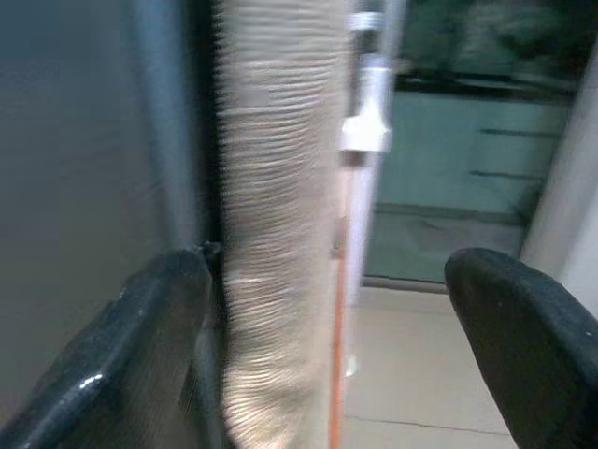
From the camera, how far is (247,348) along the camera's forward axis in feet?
0.38

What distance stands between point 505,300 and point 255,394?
0.08 metres

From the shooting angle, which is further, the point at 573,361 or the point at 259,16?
the point at 259,16

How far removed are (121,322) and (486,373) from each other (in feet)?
0.24

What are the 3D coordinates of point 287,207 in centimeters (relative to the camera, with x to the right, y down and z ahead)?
(-0.4, -0.4, 9.7)

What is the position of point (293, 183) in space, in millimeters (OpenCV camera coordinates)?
(-2, -10, 94)

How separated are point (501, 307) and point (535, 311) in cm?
1.0

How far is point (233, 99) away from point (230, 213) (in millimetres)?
28

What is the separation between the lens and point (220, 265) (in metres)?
0.10

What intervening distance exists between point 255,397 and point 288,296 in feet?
0.13

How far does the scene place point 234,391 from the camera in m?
0.12

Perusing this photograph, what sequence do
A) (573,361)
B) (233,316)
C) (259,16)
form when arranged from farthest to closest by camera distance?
(233,316) → (259,16) → (573,361)

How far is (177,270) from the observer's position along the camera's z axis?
8.1 cm

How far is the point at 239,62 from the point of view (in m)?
0.08

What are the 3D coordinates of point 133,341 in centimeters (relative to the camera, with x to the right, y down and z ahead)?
(-2.8, 1.9, 6.3)

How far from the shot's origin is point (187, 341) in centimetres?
8.6

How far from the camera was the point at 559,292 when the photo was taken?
68 mm

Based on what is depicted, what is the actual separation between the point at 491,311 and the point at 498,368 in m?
0.01

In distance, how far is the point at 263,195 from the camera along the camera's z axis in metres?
0.09

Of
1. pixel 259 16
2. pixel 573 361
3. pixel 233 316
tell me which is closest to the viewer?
pixel 573 361

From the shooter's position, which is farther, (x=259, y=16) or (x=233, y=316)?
(x=233, y=316)

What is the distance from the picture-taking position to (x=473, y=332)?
0.09 meters
